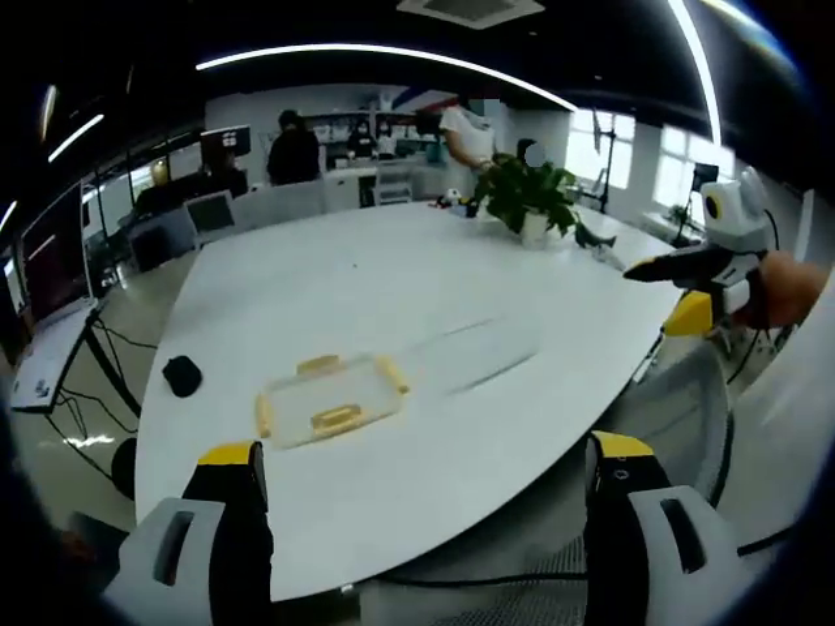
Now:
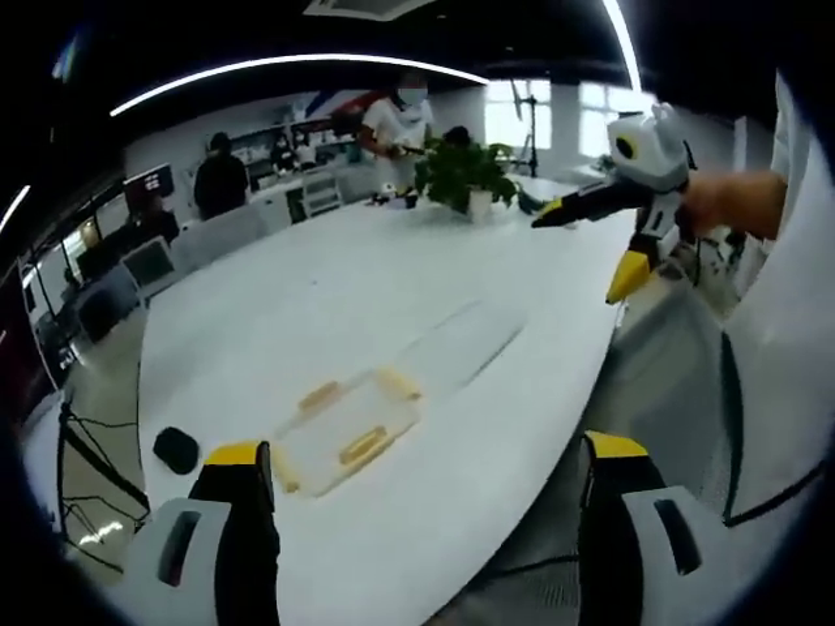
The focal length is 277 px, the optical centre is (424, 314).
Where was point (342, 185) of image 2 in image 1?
[415, 182]
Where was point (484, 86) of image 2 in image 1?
[571, 112]
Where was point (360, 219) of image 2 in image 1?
[418, 218]
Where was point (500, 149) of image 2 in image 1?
[564, 176]
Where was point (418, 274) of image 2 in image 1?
[452, 280]
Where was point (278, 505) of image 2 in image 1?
hidden
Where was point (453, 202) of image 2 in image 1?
[508, 220]
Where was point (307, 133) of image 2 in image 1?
[391, 125]
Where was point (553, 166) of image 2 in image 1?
[626, 207]
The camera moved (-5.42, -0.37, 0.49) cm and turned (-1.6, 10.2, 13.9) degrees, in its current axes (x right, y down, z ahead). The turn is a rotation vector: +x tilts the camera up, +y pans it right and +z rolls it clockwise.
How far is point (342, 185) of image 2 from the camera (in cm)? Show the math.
Match in image 1: (415, 182)
Lens distortion: too large to triangulate
Depth by eye ≈ 264.7 cm
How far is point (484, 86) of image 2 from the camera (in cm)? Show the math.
Match in image 1: (571, 112)
Lens distortion: too large to triangulate
Depth by eye ≈ 433.3 cm
